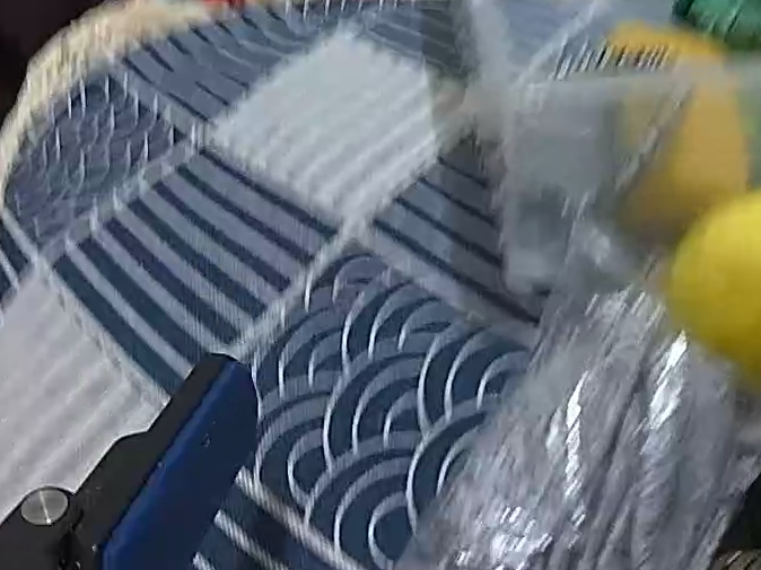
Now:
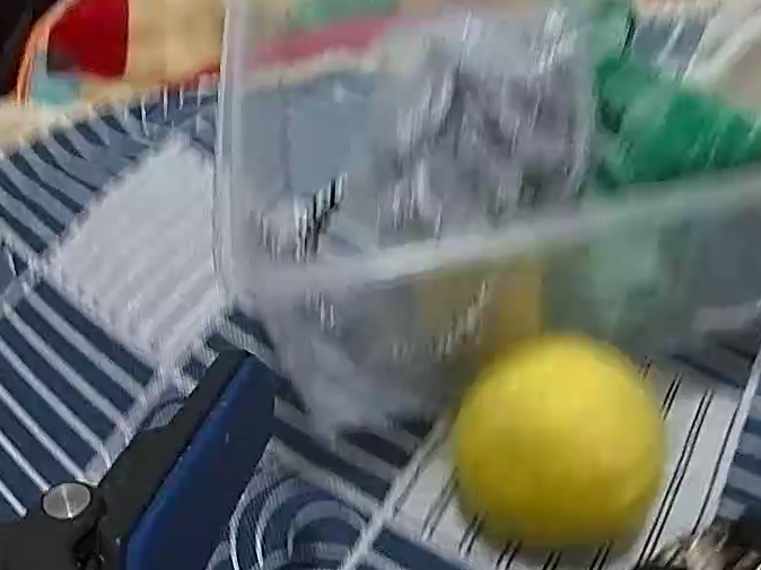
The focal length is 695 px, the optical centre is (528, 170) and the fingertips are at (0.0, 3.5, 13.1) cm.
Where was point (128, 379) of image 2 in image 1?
[309, 233]
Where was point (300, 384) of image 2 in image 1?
[508, 232]
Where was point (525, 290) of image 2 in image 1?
[733, 139]
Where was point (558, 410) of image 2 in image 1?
out of view
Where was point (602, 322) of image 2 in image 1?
out of view
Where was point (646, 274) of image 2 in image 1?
out of view
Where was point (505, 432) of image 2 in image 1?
[726, 263]
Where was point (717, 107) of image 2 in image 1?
out of view
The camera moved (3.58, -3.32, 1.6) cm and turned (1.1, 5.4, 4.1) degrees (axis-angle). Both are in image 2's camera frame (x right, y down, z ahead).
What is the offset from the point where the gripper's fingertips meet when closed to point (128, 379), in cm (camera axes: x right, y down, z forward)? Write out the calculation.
Match in image 1: (309, 233)
Lens distortion: too large to triangulate
Depth ≈ 17.2 cm
Right of the camera ≈ -11.7 cm
Down from the camera ≈ 6.1 cm
From the fingertips = (right, down, depth) - fingertips = (-11.7, 6.1, 17.2) - (0.0, 3.5, 13.1) = (-11.7, 2.6, 4.1) cm
Would the fingertips close on that exact spot? no
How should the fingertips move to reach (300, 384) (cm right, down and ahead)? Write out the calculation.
Match in image 1: (508, 232)
Lens distortion: too large to triangulate
Depth ≈ 14.9 cm
Right of the camera ≈ -5.3 cm
Down from the camera ≈ 4.9 cm
From the fingertips = (right, down, depth) - fingertips = (-5.3, 4.9, 14.9) - (0.0, 3.5, 13.1) = (-5.3, 1.4, 1.8) cm
Would the fingertips close on that exact spot? no
